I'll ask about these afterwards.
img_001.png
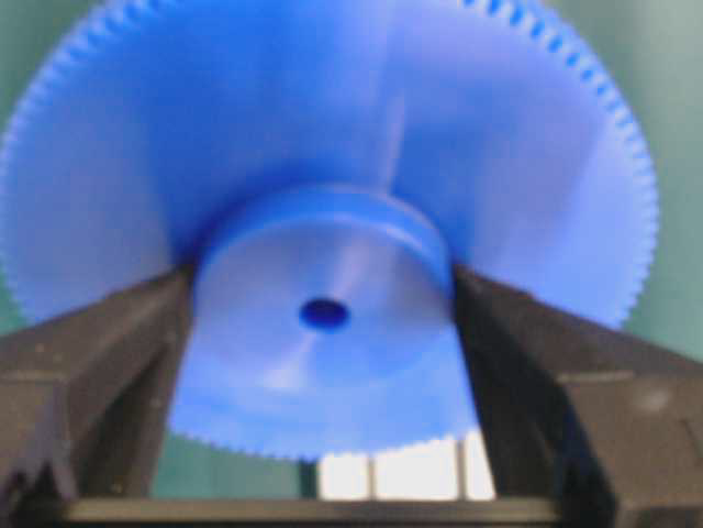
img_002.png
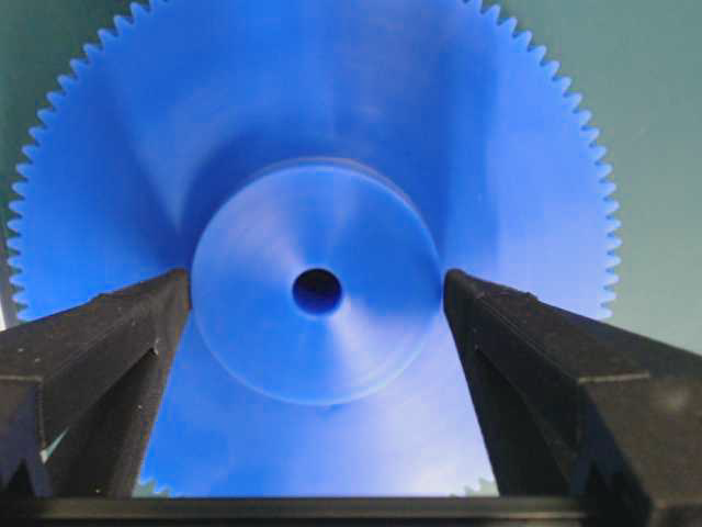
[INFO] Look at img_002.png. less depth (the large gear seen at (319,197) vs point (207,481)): large gear seen at (319,197)
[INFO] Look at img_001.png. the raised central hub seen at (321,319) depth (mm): 169
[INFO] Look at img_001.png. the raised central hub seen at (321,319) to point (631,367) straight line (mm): 83
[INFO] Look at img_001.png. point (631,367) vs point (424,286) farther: point (424,286)
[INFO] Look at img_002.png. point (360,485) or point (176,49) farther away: point (360,485)
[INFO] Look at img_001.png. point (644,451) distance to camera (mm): 89
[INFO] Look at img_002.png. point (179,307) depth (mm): 152
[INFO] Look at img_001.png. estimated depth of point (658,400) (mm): 92
